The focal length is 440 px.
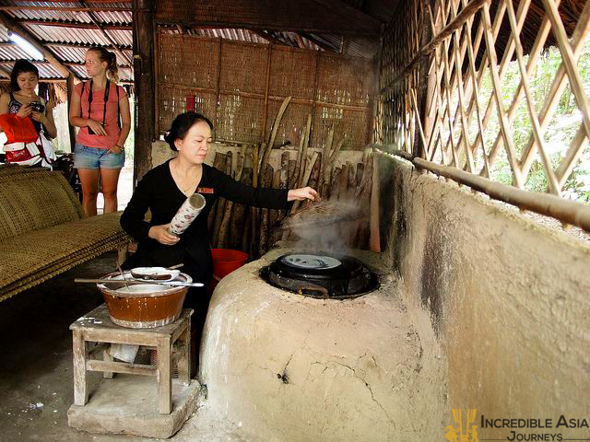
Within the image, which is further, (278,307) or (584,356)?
(278,307)

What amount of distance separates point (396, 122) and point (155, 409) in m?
2.96

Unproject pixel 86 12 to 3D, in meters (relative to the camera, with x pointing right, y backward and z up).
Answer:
(-3.52, -7.41, 3.52)

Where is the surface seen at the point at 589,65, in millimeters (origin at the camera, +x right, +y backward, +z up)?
(1726, -2576, 911)

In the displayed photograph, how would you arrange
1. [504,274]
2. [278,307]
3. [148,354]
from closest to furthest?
[504,274] < [278,307] < [148,354]

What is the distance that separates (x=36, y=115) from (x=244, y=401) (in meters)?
3.84

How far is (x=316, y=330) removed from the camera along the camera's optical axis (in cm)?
235

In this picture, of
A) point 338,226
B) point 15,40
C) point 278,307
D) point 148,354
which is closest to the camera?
point 278,307

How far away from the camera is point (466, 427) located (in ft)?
5.31

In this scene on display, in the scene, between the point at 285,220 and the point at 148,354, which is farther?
the point at 285,220

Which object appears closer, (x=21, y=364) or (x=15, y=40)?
(x=21, y=364)

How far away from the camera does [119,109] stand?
478 cm

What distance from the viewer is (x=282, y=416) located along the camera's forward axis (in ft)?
7.86

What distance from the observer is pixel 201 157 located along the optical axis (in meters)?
3.14

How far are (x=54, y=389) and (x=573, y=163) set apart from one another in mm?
3170

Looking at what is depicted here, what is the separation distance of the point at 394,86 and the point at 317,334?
2.79 meters

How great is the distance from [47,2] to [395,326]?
306 inches

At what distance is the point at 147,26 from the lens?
5.23m

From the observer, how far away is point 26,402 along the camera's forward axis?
2729 mm

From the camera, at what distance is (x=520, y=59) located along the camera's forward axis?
146cm

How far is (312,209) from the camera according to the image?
3.64 meters

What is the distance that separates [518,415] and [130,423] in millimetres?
2063

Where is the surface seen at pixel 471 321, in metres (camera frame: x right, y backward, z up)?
(0.65, -1.62, -0.37)
